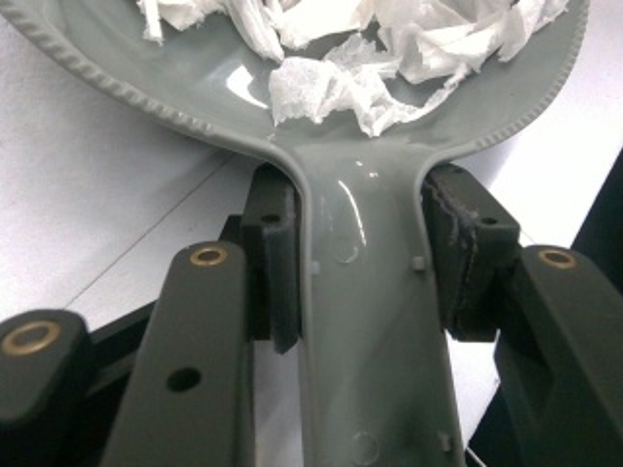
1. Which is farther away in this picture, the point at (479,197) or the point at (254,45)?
point at (254,45)
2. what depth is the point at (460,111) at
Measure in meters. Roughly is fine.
0.12
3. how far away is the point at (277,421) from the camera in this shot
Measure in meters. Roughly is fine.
0.11
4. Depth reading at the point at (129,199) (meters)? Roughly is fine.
0.11
